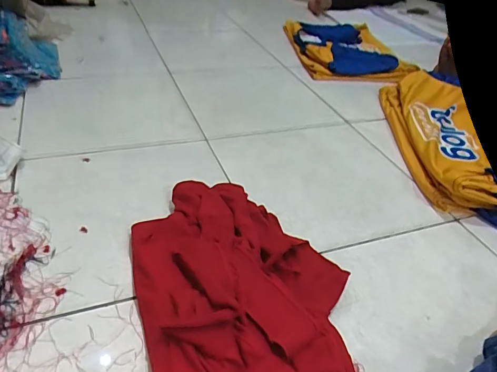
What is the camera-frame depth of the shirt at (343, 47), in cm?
120.1
